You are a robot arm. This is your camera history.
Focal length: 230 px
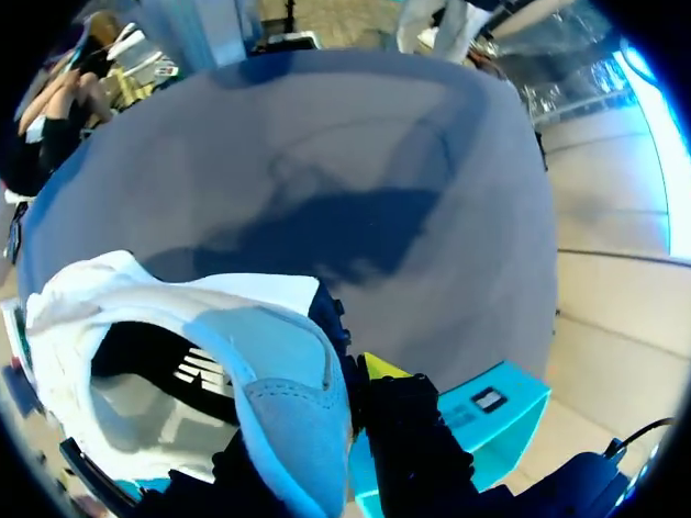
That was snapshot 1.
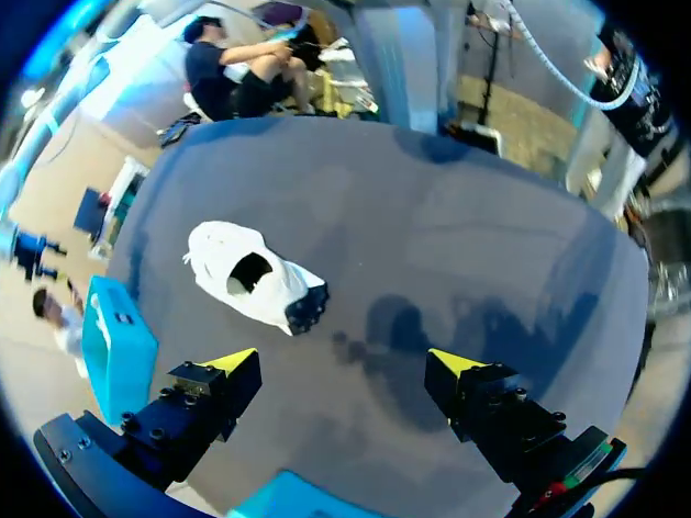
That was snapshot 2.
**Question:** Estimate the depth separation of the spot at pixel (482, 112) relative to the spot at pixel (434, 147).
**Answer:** 52.5 centimetres

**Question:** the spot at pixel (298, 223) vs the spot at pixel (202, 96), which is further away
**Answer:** the spot at pixel (202, 96)

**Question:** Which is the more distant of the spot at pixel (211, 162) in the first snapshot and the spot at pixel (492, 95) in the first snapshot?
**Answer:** the spot at pixel (492, 95) in the first snapshot

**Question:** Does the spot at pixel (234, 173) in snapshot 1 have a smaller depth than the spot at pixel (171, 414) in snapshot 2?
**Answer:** no

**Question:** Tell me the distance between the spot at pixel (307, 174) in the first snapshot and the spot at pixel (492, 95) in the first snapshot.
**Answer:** 45.7 centimetres

